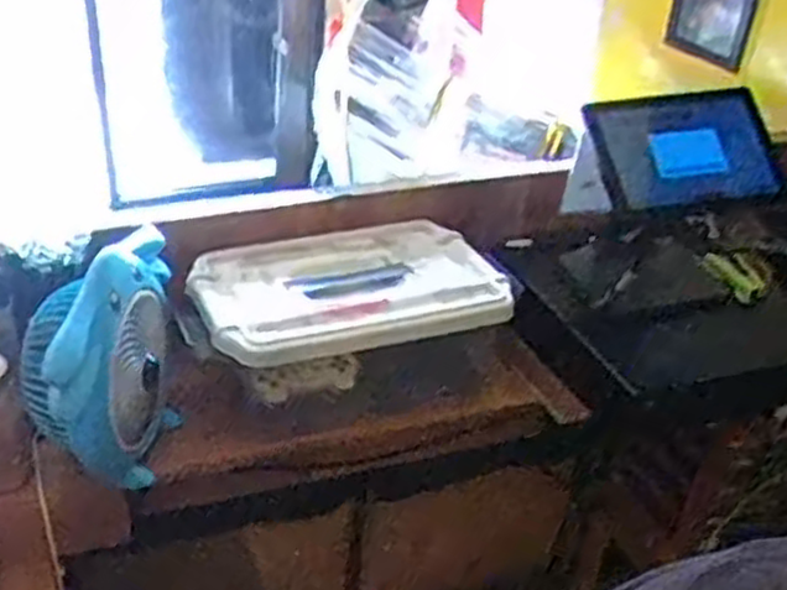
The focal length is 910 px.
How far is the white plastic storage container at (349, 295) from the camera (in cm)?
114.6
